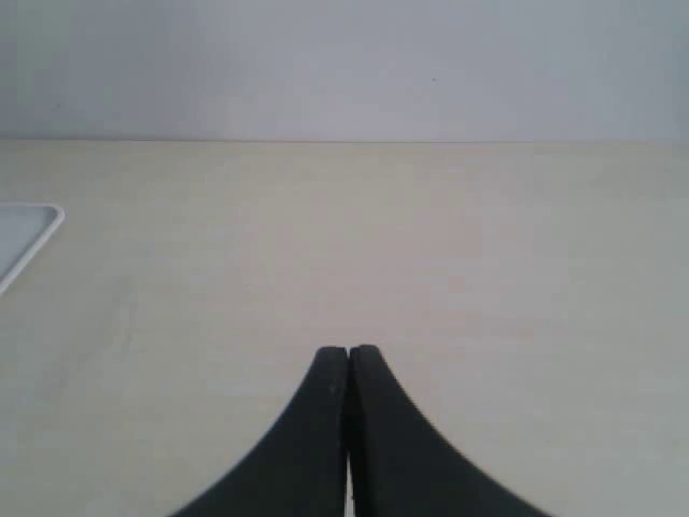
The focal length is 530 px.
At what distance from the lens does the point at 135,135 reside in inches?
26.67

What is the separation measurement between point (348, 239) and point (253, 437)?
218 mm

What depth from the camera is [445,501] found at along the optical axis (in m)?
0.063

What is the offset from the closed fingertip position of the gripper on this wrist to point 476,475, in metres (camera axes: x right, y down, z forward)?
(0.016, -0.003, -0.050)

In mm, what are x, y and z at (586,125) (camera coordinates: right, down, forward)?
(300, -139, 661)

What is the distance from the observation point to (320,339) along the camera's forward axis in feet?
1.255

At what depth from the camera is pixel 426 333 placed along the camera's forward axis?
38.8cm

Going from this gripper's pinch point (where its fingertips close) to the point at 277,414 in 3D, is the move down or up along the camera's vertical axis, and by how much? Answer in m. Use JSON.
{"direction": "down", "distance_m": 0.076}

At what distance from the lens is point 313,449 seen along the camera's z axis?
0.251 ft

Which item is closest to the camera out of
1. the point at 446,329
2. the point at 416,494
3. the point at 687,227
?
the point at 416,494

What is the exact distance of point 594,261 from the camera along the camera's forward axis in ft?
1.528

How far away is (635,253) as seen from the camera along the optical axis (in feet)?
1.561

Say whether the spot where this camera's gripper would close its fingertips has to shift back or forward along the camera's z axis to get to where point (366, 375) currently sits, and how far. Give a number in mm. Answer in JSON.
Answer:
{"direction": "back", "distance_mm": 20}

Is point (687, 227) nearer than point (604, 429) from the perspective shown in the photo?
No

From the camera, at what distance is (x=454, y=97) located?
2.105 feet

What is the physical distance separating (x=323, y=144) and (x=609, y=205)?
0.332 meters

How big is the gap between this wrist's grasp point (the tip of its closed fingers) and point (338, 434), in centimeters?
3.8

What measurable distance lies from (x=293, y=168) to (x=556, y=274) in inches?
12.11

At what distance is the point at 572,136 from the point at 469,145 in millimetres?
128

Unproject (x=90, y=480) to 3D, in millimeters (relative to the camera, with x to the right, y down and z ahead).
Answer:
(-138, 133, 292)

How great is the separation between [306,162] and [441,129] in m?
0.178

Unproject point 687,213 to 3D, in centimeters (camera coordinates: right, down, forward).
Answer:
(34.4, -2.4, 53.6)

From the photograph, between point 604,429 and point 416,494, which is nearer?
point 416,494

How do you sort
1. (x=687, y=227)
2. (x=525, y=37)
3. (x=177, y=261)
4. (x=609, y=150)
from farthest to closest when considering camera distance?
(x=609, y=150) → (x=525, y=37) → (x=687, y=227) → (x=177, y=261)

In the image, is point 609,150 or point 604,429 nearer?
point 604,429

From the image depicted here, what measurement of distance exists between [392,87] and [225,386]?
42.2cm

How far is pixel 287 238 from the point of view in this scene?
49.1 centimetres
